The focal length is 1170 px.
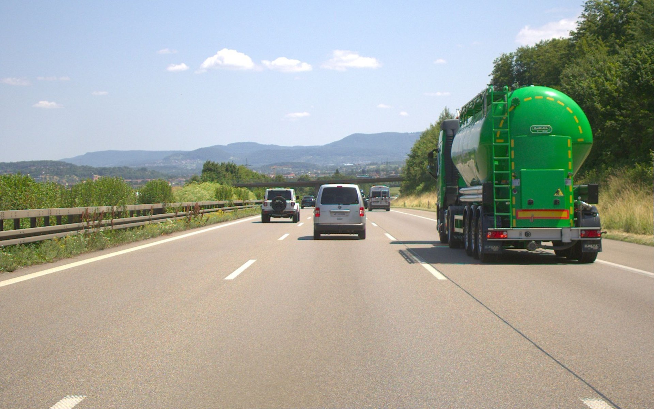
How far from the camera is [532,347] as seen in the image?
11441 millimetres

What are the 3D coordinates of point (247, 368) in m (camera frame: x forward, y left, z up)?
(9.98, 0.66, -1.43)

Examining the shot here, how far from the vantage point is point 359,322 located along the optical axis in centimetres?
1360

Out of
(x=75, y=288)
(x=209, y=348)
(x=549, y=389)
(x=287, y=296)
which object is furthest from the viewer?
(x=75, y=288)

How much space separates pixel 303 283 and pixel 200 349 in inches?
324

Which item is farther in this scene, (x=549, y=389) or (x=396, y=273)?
(x=396, y=273)

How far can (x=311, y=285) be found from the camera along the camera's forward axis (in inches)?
749

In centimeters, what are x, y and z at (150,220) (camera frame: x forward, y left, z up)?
(4010, 598, -70)

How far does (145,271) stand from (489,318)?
9548 millimetres

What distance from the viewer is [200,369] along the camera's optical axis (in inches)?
390

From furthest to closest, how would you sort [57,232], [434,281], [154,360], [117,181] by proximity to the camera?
[117,181] → [57,232] → [434,281] → [154,360]

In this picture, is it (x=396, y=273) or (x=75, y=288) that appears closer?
(x=75, y=288)

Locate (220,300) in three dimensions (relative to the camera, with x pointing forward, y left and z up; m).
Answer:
(16.12, 1.44, -1.38)

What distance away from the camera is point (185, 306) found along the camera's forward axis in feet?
50.3

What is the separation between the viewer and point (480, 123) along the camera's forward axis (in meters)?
29.1

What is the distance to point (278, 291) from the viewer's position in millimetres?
17696

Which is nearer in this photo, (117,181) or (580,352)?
(580,352)

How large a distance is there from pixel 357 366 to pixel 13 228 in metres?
16.4

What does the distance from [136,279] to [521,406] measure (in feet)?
40.7

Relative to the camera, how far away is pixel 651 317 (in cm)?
1416

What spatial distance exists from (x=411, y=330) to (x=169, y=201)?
3353 cm

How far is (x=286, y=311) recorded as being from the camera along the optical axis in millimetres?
14795

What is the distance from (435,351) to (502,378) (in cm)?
165
